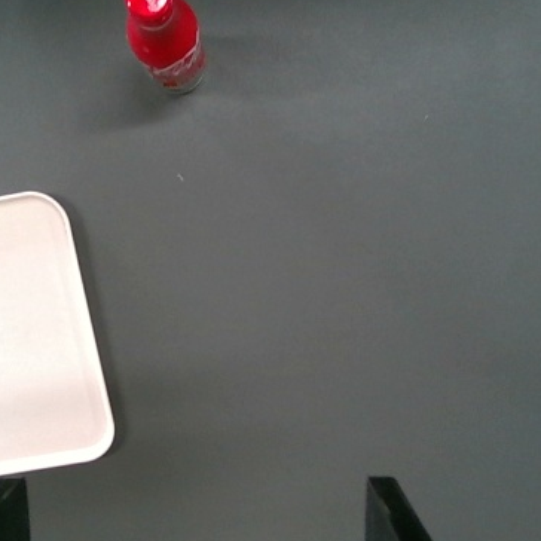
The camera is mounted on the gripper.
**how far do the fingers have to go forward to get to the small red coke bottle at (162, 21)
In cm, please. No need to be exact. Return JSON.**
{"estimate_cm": 23}

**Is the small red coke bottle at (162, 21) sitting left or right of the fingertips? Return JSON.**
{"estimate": "left"}

